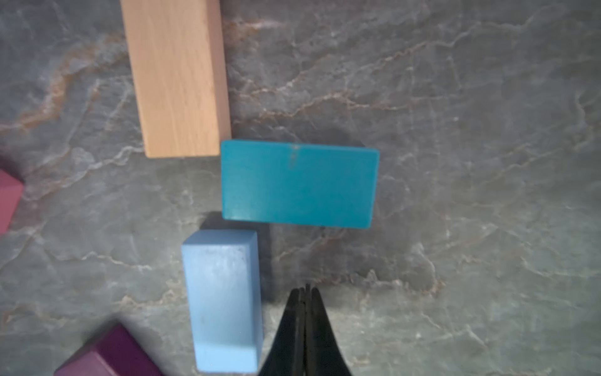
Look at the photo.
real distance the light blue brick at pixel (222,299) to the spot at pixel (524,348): 156 mm.
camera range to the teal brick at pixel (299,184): 82 mm.
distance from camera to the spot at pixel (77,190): 98 mm.
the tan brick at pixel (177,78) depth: 76 mm.
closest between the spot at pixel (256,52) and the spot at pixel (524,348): The spot at pixel (256,52).
